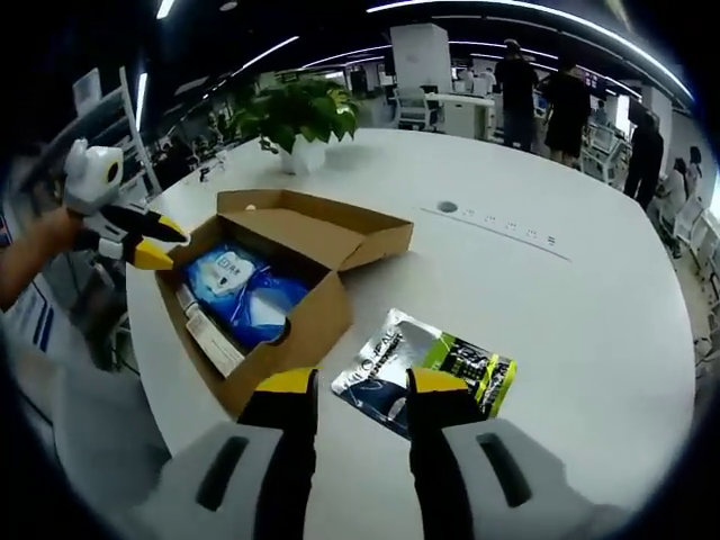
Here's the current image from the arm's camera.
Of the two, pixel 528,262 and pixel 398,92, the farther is pixel 398,92.
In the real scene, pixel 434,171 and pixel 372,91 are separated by 568.4 cm, point to point.
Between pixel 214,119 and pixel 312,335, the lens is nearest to pixel 312,335.
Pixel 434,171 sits 55.4 cm from the camera.
